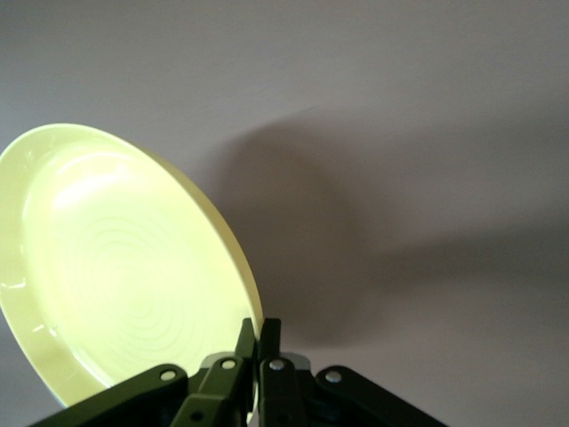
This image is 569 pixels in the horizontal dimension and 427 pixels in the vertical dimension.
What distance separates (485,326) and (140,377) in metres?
0.24

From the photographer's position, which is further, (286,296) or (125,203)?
(286,296)

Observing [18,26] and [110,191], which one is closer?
[110,191]

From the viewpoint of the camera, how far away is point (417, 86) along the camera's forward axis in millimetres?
222

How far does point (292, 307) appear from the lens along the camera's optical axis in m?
0.30

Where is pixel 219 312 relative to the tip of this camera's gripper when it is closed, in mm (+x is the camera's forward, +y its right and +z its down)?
(11, -24, -10)

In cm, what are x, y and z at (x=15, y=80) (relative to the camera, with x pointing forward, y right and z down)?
(34.3, -27.3, -13.5)

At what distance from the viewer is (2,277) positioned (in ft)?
0.69

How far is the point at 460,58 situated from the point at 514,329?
0.19m

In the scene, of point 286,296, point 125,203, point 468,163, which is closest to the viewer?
point 125,203

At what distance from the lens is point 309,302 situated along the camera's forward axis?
0.29m

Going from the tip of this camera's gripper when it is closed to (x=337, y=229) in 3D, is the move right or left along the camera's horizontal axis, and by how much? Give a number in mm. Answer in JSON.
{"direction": "right", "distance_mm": 50}

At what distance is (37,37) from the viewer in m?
0.32

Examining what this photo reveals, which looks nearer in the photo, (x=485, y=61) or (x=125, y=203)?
(x=125, y=203)

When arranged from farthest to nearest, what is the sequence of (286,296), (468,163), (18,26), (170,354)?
(18,26), (286,296), (468,163), (170,354)

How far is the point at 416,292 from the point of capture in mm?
258

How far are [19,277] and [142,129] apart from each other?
15.2cm

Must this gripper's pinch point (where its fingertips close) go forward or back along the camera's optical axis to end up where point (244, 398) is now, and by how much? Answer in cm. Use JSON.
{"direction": "back", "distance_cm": 4.7}

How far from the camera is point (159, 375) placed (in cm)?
10.9

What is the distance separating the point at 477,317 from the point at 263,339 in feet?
0.61

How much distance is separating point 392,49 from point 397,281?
0.537 ft

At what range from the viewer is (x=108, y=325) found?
0.695ft

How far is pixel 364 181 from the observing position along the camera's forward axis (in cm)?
25.0

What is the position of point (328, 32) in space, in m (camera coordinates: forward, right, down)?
(0.231, 0.028, -0.123)

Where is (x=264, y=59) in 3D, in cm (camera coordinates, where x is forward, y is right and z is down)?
(25.1, -1.6, -11.4)

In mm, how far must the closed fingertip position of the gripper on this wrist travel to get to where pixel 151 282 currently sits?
72

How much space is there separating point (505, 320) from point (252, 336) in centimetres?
19.9
